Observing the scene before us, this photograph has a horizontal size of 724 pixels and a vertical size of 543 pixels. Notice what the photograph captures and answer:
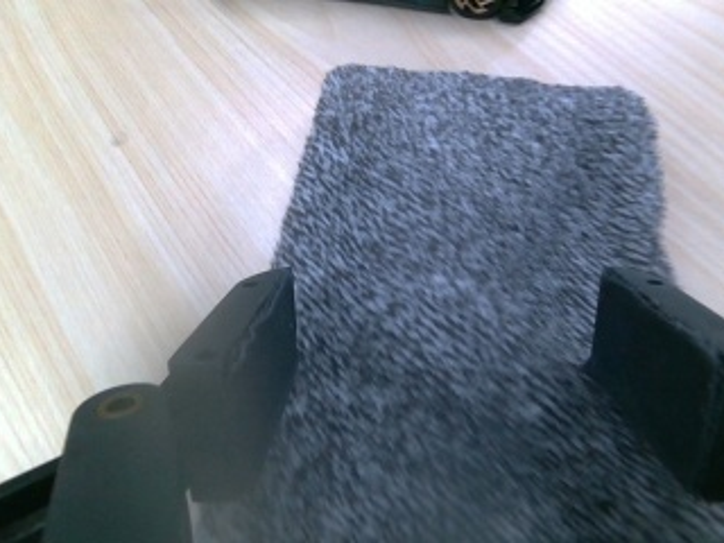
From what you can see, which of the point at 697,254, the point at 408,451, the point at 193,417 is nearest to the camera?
the point at 193,417

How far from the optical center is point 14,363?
0.479 feet

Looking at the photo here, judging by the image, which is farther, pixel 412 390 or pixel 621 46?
pixel 621 46

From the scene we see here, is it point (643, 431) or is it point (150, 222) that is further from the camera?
point (150, 222)

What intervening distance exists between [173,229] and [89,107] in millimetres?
67

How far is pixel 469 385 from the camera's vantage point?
0.112 meters

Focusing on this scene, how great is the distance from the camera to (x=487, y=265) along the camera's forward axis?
13.5 cm

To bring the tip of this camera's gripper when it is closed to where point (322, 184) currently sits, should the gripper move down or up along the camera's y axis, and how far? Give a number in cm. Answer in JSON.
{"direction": "up", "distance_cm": 3.5}

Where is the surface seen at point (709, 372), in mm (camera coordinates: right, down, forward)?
(49, 14, 65)

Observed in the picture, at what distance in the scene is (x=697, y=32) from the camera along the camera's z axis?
18.4 cm

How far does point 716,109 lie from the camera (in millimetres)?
167

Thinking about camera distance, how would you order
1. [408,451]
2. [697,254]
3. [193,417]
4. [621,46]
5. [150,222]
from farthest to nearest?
[621,46] > [150,222] > [697,254] > [408,451] > [193,417]

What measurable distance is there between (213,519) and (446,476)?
47 mm

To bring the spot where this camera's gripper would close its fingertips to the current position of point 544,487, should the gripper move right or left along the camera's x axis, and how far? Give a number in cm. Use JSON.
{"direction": "right", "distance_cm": 1.8}

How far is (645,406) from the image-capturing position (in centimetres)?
8.1

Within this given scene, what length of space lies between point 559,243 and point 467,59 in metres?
0.089

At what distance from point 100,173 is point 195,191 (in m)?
0.035

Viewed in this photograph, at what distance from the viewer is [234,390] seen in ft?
0.234

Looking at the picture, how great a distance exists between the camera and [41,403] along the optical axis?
0.460 ft

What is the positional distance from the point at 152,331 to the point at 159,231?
0.034 meters

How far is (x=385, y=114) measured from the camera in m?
0.174

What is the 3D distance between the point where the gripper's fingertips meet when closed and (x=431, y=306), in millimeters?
17

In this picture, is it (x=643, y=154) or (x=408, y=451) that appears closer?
(x=408, y=451)

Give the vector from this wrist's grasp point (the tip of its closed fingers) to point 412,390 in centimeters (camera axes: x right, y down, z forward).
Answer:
(-0.6, 2.1, 0.2)

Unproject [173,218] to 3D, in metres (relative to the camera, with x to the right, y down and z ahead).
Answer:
(-0.060, -0.017, 0.164)

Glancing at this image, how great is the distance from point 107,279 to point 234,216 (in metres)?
0.042

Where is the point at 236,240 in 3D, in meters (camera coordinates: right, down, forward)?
(-0.039, -0.010, 0.158)
